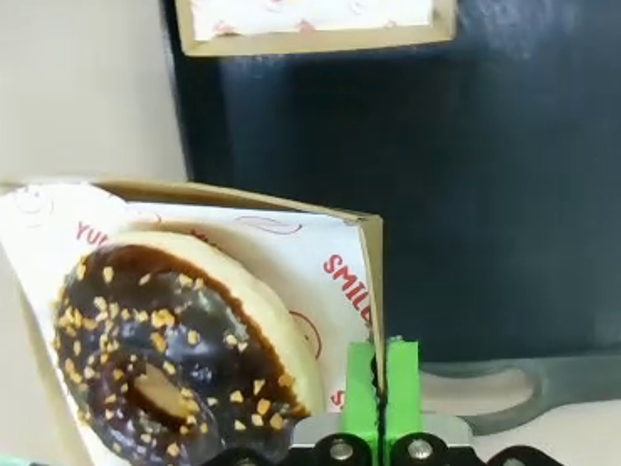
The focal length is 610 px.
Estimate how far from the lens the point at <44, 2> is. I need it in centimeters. Around 33.1 cm
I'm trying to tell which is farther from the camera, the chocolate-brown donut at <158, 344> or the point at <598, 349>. The point at <598, 349>
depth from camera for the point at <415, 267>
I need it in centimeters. Around 34.4 cm
